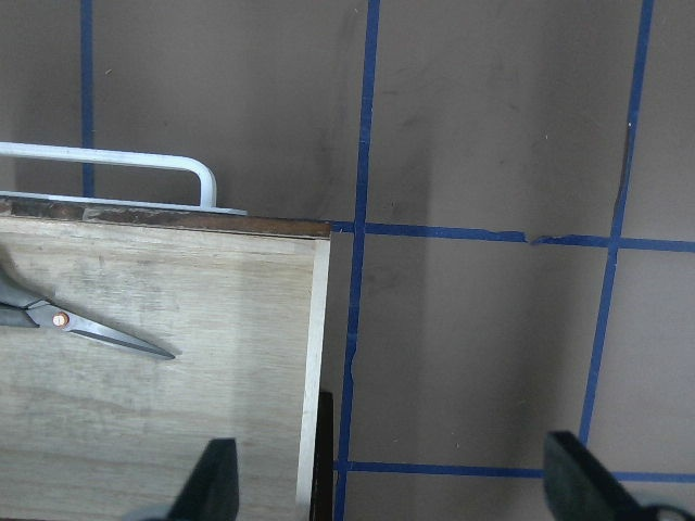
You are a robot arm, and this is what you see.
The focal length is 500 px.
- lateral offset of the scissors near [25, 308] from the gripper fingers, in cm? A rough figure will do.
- Best guess: 24 cm left.
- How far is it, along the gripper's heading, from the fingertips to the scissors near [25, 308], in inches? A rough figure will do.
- Close to 7 in.
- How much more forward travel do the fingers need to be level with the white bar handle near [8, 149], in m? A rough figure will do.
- Approximately 0.16 m.
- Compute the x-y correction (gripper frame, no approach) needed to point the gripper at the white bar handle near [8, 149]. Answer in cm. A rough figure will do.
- The alignment correction needed for the white bar handle near [8, 149] in the gripper's own frame is 22 cm left and 11 cm up.
